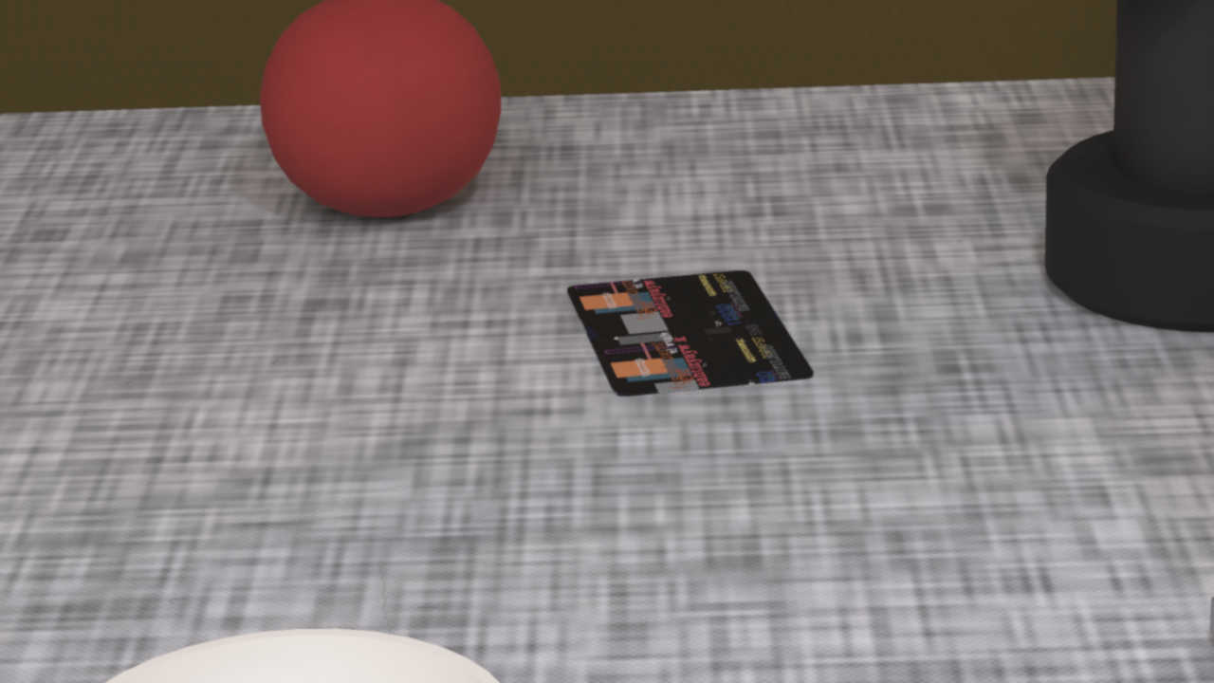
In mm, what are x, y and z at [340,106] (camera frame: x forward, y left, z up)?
(897, 79, 70)

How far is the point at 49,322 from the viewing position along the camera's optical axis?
860mm

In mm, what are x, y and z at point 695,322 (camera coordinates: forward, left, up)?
(839, -25, 5)

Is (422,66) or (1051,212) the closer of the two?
(1051,212)

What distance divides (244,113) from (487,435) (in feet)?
1.02

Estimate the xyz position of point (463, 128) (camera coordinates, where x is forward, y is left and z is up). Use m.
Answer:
(0.909, 0.043, 0.064)

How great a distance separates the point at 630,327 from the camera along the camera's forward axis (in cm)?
83.6

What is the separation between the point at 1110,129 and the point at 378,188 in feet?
0.82

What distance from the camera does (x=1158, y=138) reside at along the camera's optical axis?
82.1cm

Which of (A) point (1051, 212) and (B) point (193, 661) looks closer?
(B) point (193, 661)

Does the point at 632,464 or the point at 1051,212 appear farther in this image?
the point at 1051,212

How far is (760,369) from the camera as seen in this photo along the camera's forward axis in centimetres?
80.4

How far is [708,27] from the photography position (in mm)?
1351

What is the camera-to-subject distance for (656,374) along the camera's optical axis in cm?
80.3

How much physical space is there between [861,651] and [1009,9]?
739 mm

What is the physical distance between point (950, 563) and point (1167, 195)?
17.5cm

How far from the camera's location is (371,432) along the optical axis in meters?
0.78

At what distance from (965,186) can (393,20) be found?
0.615 feet

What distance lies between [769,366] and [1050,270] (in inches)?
3.82

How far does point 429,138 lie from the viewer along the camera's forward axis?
0.90 meters

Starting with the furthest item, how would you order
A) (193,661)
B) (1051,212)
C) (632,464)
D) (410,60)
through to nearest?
1. (410,60)
2. (1051,212)
3. (632,464)
4. (193,661)

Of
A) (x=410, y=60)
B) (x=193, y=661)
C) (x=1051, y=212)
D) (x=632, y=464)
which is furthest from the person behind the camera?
(x=410, y=60)

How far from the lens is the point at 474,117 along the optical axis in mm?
912
